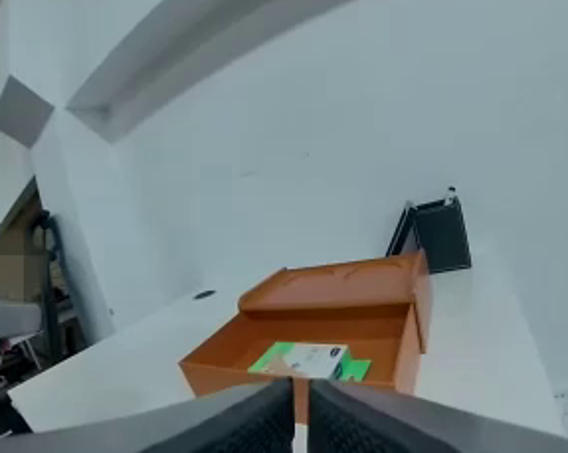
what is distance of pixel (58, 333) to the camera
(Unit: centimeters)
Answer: 98.3
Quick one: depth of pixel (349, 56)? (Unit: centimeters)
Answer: 60.0
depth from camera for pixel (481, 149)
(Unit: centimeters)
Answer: 51.1
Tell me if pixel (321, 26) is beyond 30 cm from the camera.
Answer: Yep
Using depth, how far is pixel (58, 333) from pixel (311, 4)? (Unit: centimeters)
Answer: 138.2
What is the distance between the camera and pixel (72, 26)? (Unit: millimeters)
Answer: 839
